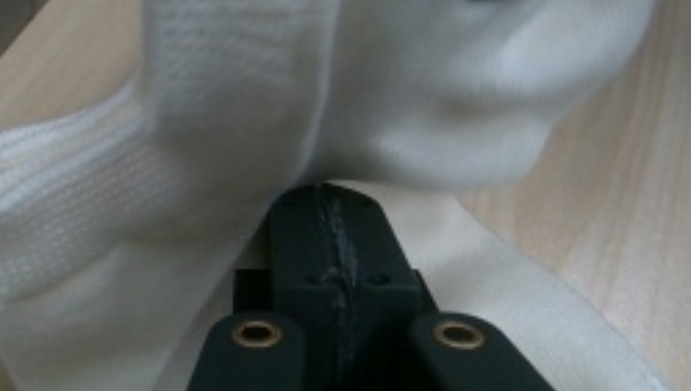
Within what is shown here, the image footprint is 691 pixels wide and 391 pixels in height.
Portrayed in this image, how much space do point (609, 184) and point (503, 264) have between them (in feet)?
0.159

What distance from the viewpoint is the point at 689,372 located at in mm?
122

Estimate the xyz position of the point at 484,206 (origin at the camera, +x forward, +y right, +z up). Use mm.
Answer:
(131, 28, -2)

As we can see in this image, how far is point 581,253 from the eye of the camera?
0.130 m

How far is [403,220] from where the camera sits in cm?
10.9

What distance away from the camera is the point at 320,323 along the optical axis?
0.203 feet

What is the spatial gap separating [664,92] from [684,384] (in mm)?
73

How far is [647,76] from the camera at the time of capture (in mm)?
160

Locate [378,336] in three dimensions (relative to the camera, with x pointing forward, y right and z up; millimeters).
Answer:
(63, 3, -15)

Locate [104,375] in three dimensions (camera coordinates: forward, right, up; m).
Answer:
(0.080, -0.034, -0.025)

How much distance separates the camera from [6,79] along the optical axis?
0.122 meters

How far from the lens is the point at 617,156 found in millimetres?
145

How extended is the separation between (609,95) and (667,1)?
4.4 centimetres

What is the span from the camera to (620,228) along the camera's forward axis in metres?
0.136

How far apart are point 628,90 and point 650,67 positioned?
1.1cm

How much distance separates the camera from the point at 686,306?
0.424 feet
